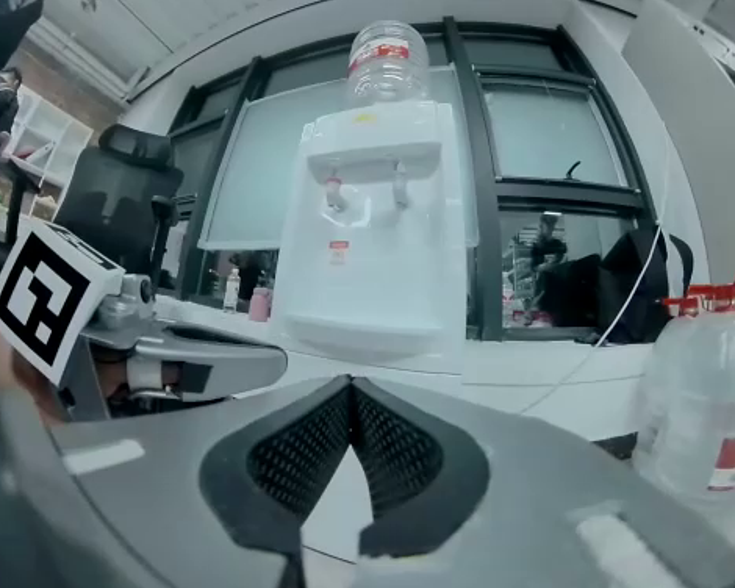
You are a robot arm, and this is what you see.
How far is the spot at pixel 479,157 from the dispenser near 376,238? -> 0.923 metres.
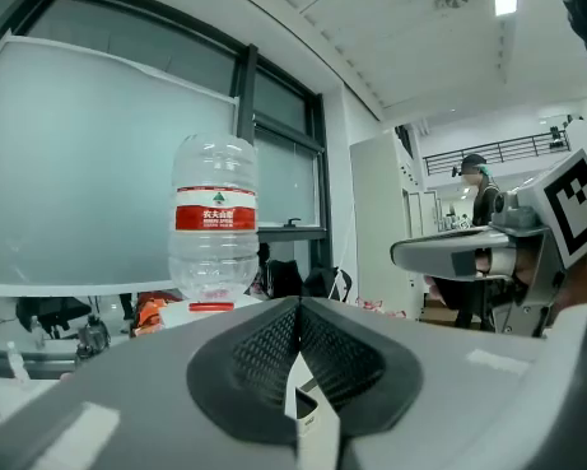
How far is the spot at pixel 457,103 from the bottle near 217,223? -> 3.095 metres.
